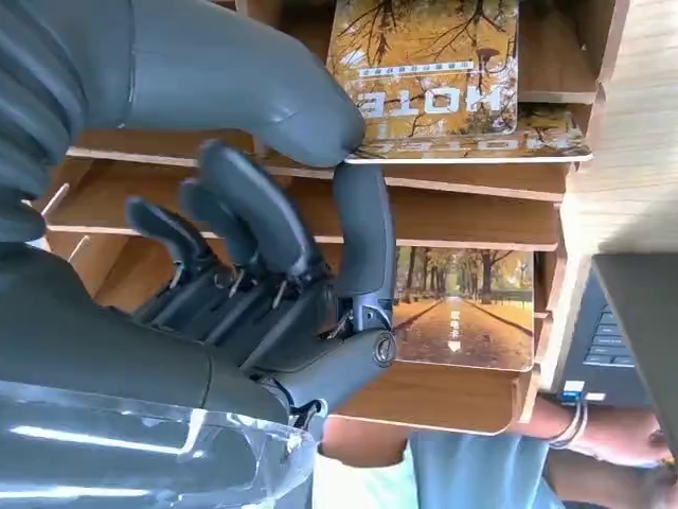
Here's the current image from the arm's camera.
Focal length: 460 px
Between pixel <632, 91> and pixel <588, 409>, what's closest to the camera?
pixel <632, 91>
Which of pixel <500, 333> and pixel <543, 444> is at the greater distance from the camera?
pixel <543, 444>
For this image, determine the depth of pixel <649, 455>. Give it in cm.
46.0
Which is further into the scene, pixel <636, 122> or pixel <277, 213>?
pixel <636, 122>
